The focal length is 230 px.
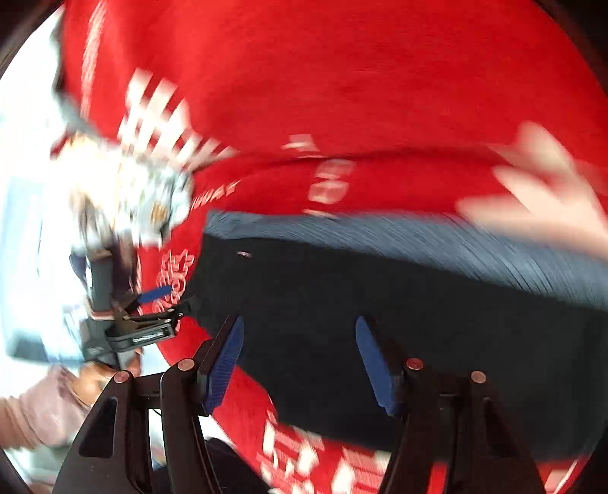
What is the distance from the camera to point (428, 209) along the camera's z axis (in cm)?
19.7

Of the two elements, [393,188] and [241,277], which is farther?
[241,277]

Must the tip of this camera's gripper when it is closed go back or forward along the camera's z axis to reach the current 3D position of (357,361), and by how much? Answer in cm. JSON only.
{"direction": "forward", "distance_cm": 6.3}

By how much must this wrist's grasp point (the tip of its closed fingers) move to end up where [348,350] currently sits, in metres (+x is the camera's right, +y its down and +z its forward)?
(0.040, 0.049, 0.071)

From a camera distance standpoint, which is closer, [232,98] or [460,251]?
[460,251]

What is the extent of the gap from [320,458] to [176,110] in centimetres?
52.1

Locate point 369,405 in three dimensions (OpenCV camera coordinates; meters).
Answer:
(0.059, 0.131, 0.172)

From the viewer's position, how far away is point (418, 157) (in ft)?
0.70

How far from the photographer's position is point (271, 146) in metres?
0.32

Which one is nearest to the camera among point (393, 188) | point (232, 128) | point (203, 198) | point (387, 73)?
point (387, 73)

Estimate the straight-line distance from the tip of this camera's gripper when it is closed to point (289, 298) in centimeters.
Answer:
12.8

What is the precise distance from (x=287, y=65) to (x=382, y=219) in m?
0.18

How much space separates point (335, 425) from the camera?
0.18m

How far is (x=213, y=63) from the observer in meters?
0.19

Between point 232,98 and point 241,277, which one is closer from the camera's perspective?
point 232,98

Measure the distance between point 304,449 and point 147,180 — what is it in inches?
24.90

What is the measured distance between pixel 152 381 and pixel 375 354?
0.284 feet

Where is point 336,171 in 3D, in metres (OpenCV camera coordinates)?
(0.043, -0.105, 0.284)

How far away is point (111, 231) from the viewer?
0.62 metres

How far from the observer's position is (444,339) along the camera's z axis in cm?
15.5

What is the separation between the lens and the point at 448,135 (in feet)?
0.55

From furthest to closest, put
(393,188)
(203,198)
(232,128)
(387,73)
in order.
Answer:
(203,198)
(232,128)
(393,188)
(387,73)

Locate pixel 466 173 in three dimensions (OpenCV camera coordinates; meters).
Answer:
(0.159, -0.080, 0.180)

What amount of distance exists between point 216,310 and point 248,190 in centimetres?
20.4

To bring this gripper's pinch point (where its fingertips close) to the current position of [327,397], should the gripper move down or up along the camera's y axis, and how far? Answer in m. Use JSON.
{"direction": "down", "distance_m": 0.099}

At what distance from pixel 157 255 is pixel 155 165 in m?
0.25

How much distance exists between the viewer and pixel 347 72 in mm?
151
